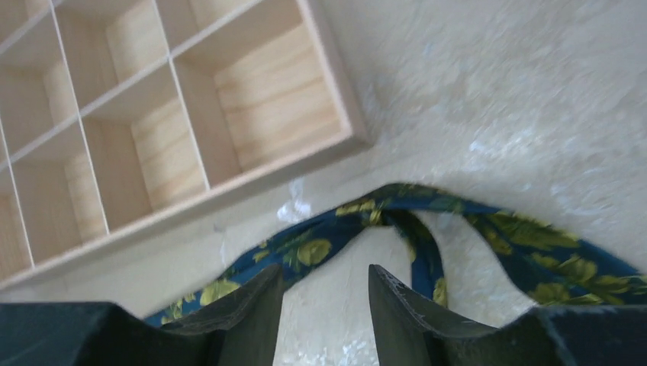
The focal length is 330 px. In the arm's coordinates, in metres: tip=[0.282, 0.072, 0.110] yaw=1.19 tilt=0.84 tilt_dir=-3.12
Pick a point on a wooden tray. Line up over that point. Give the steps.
Wooden tray: pixel (142, 165)
Going straight down, the gripper lands at: (381, 239)
Gap right in the picture ≈ -0.232 m
Gap up in the picture ≈ 0.062 m
Picture right, in the arm's axes = (cos(yaw), sin(yaw)) = (cos(1.19), sin(1.19)) = (0.372, 0.928)
Picture up, in the arm's axes = (-sin(yaw), cos(yaw)) = (-0.928, 0.372)
Move = gap right * picture right + gap up * picture up = -0.232 * (0.372, 0.928) + 0.062 * (-0.928, 0.372) = (-0.144, -0.192) m
Target = tip + move = (0.282, 0.072) + (-0.144, -0.192) = (0.138, -0.120) m
Distance to move = sqrt((-0.144)^2 + (-0.192)^2) = 0.240 m
Lined up before moving (within 0.02 m)? 0.240 >= 0.02, so no
